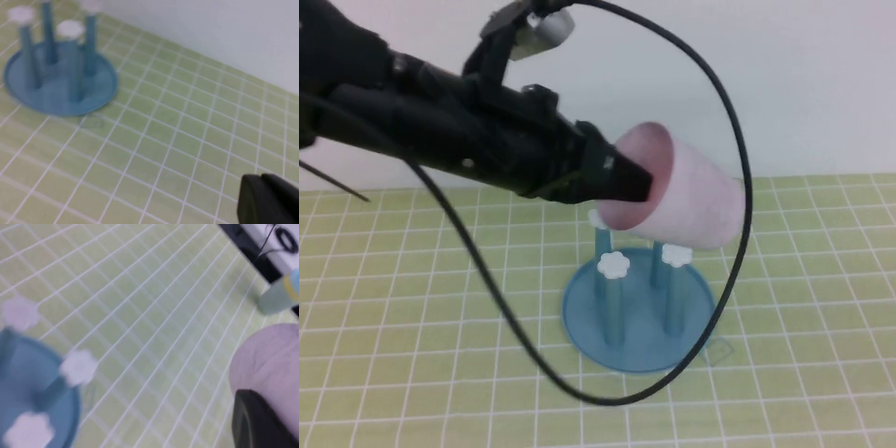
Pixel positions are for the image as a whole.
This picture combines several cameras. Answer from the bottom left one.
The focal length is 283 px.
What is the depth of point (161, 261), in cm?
56.2
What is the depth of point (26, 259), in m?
0.40
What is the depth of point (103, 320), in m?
0.42
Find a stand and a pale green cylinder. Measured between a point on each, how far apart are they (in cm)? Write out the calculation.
Stand: at (27, 401), depth ~ 31.0 cm
Pale green cylinder: at (275, 296), depth ~ 64.7 cm
Gap across the image ~ 44.5 cm
Depth gap = 64.7 - 31.0 = 33.7 cm
Distance = sqrt(gap across the image**2 + depth gap**2) = sqrt(44.5**2 + 33.7**2) = 55.8 cm
